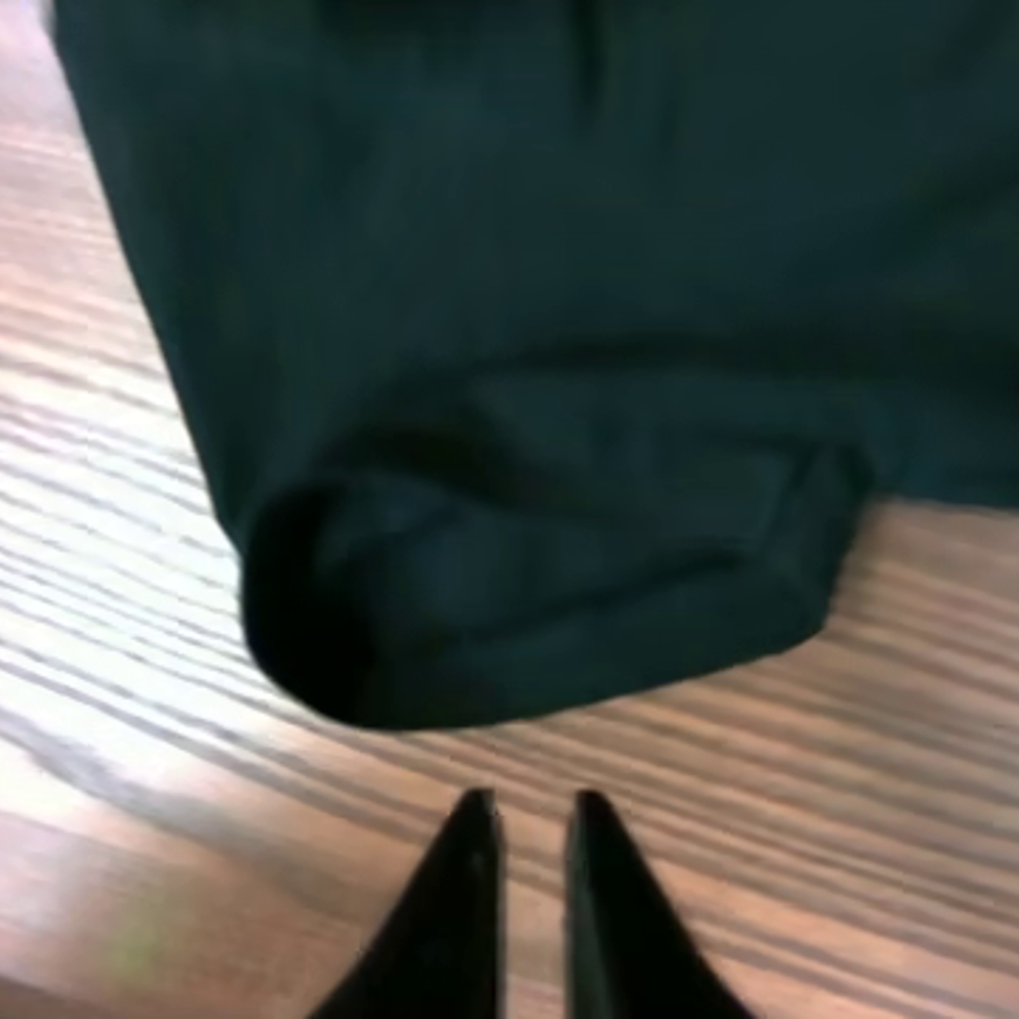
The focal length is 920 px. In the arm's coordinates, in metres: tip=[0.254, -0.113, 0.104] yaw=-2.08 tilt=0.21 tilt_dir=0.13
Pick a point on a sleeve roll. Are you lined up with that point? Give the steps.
Sleeve roll: pixel (542, 567)
Going straight down, the gripper lands at: (600, 528)
Gap right in the image ≈ -0.013 m
Gap up in the image ≈ -0.012 m
Image right, in the arm's axes = (cos(yaw), sin(yaw)) = (cos(-2.08), sin(-2.08)) = (-0.487, -0.873)
Image up, in the arm's axes = (-sin(yaw), cos(yaw)) = (0.873, -0.487)
Move = gap right * image right + gap up * image up = -0.013 * (-0.487, -0.873) + (-0.012) * (0.873, -0.487) = (-0.004, 0.017) m
New position = tip + move = (0.254, -0.113) + (-0.004, 0.017) = (0.250, -0.096) m
Length of the move = sqrt((-0.004)^2 + 0.017^2) = 0.017 m
Lined up (within 0.02 m)? 0.017 < 0.02, so yes
